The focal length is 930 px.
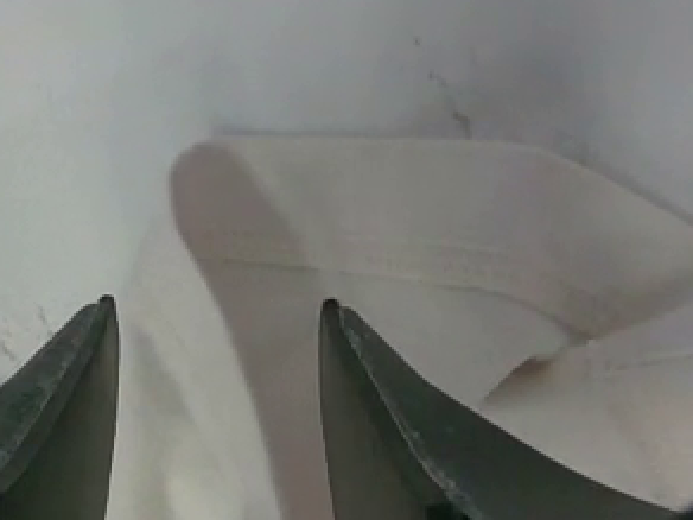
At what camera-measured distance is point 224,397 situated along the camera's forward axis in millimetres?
192

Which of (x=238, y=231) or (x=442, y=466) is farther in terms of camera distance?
(x=238, y=231)

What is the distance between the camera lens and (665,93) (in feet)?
0.54

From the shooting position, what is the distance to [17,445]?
3.48 inches

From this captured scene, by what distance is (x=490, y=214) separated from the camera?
0.584ft

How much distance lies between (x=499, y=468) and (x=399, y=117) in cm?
10.3

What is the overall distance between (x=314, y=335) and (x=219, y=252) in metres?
0.03

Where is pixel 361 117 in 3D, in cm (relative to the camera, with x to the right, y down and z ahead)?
(0.3, -2.8, 18.2)

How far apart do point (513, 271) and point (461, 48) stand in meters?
0.04

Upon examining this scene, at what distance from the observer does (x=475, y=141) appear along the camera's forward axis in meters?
0.18

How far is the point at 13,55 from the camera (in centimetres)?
20.3

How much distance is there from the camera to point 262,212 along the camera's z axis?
190mm

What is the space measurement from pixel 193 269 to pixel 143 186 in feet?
0.07

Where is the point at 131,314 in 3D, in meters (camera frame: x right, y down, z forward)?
(-0.047, 0.012, 0.200)

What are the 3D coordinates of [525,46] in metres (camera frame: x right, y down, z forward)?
(0.032, -0.039, 0.171)

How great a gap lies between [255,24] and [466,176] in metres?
0.05

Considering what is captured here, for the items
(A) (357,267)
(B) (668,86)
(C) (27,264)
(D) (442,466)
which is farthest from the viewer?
(C) (27,264)

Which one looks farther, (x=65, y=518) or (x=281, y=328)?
(x=281, y=328)

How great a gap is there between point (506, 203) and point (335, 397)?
0.192ft

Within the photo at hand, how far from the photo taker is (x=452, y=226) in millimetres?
180

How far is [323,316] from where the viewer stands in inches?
7.14

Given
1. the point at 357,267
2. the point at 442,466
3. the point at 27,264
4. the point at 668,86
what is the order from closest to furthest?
the point at 442,466 < the point at 668,86 < the point at 357,267 < the point at 27,264

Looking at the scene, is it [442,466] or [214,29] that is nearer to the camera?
[442,466]
